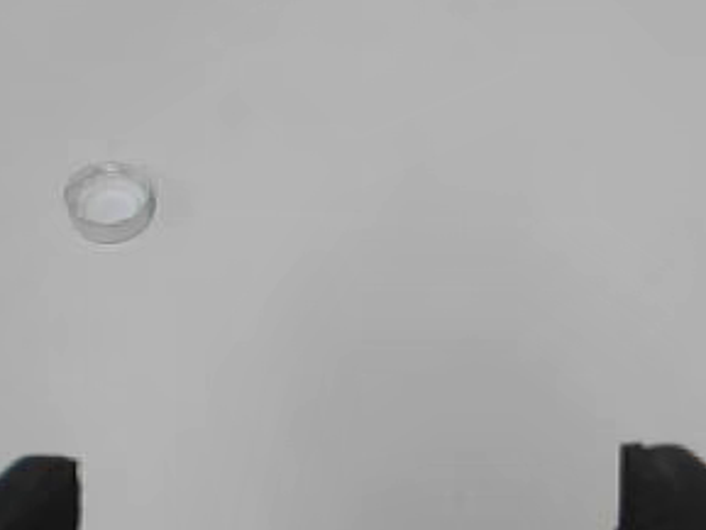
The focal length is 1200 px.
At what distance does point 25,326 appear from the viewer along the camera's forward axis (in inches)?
16.39

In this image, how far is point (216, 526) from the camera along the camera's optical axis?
374 mm

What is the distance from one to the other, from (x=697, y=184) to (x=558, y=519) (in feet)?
0.526

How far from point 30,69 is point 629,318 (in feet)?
0.845

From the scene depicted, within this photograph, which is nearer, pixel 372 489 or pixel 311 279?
pixel 372 489

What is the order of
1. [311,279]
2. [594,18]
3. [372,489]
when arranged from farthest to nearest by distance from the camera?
1. [594,18]
2. [311,279]
3. [372,489]

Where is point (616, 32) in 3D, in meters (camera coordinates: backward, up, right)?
(-0.521, 0.101, 0.114)

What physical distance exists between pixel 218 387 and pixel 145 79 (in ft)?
0.491

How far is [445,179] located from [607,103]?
0.269ft

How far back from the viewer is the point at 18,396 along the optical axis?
0.399 metres

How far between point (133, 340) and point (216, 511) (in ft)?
0.234

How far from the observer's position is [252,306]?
0.426 meters

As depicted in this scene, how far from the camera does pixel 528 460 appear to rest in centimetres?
39.3

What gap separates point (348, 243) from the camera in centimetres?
44.5

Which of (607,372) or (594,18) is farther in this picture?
(594,18)

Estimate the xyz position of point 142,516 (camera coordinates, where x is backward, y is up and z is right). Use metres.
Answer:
(-0.375, -0.079, -0.066)

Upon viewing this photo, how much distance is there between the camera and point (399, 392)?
40.7 centimetres

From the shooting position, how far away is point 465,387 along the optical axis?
409mm

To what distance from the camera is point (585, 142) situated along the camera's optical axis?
481mm

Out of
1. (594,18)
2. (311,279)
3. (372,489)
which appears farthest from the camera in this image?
(594,18)

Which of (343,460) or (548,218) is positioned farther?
(548,218)

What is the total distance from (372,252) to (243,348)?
0.063 metres

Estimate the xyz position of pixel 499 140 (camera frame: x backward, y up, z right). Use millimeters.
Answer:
(-479, 50, 59)
